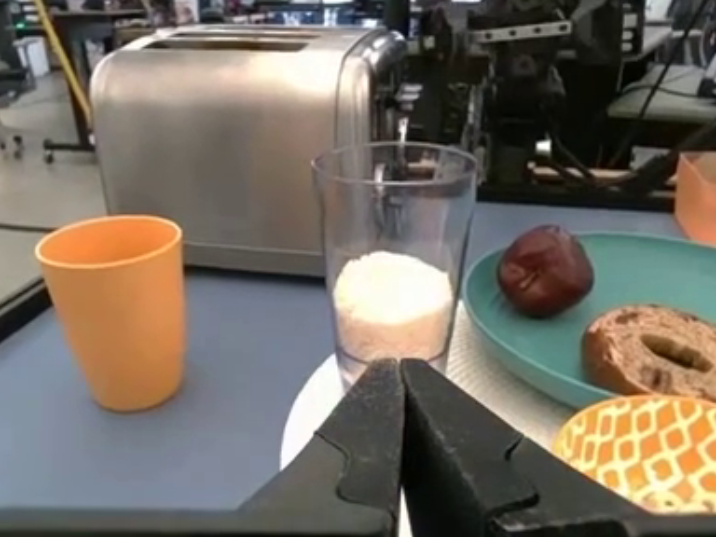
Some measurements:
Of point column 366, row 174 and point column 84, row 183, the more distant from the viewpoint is point column 84, row 183.
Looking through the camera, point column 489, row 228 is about 67.9 centimeters away.
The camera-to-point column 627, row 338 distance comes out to 37.2 centimeters.
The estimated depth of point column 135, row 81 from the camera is 49.2 centimeters.
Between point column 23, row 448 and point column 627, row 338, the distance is 36.4 centimeters.
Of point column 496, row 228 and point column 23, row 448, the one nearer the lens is point column 23, row 448.
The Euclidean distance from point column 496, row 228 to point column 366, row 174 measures 35.6 centimeters.
